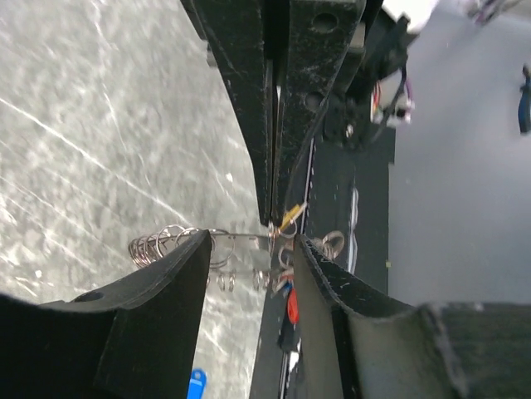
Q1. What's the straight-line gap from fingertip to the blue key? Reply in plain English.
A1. Roughly 268 millimeters.

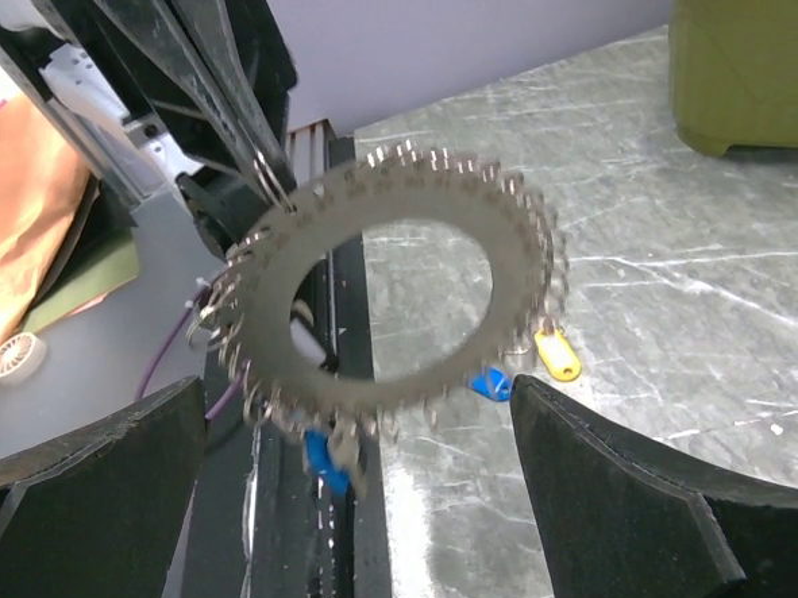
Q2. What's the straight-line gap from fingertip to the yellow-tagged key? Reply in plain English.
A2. Roughly 292 millimeters.

